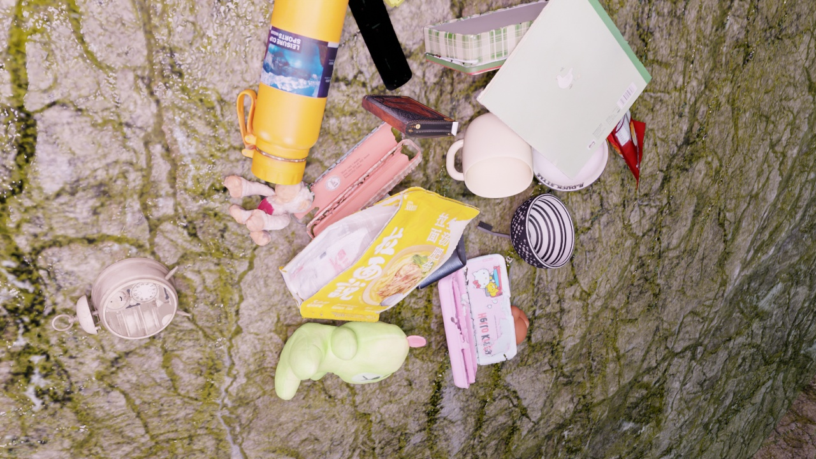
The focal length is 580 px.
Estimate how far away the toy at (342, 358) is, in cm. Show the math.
Endpoints: (274, 373), (425, 342)
Real size ≈ 22.3 cm
Apparent size = √((425 - 274)² + (373 - 342)²) = 154 px
Distance = focal length × real size / apparent size = 580 × 22.3 / 154 = 84.0 cm
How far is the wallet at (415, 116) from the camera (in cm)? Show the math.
Endpoints: (367, 94), (447, 136)
Real size ≈ 11.0 cm
Apparent size = √((447 - 367)² + (136 - 94)²) = 90 px
Distance = focal length × real size / apparent size = 580 × 11.0 / 90 = 70.9 cm
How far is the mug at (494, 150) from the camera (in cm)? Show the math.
Endpoints: (465, 131), (530, 185)
Real size ≈ 11.9 cm
Apparent size = √((530 - 465)² + (185 - 131)²) = 85 px
Distance = focal length × real size / apparent size = 580 × 11.9 / 85 = 81.2 cm
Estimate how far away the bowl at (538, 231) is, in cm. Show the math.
Endpoints: (543, 193), (543, 268)
Real size ≈ 12.2 cm
Apparent size = 268 - 193 = 75 px
Distance = focal length × real size / apparent size = 580 × 12.2 / 75 = 94.3 cm
